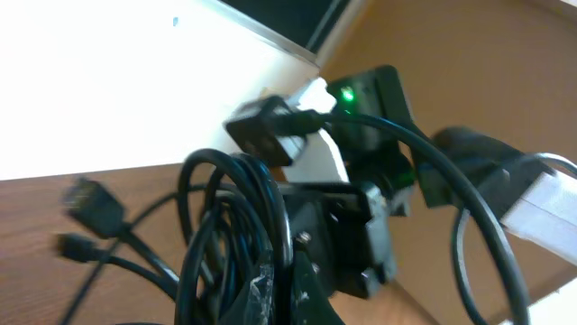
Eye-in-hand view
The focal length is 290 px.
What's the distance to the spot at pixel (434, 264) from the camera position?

It's roughly 834 millimetres from the lens.

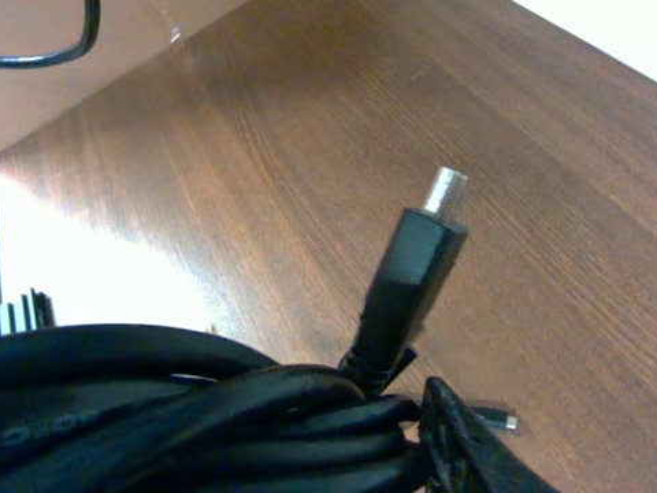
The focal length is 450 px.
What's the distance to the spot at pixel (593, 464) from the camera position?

It's roughly 330 millimetres from the lens.

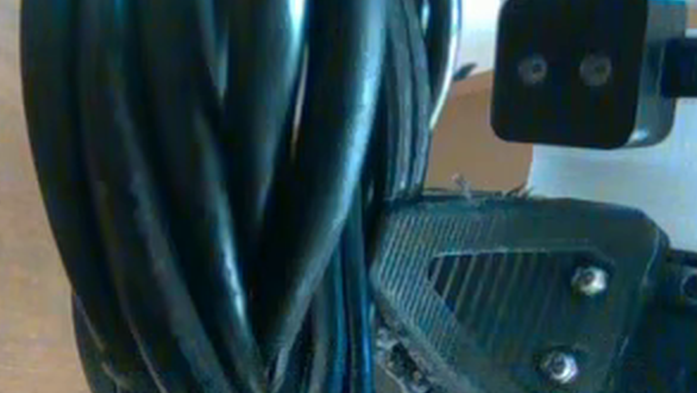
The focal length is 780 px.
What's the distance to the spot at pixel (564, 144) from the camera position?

It's roughly 226 millimetres from the lens.

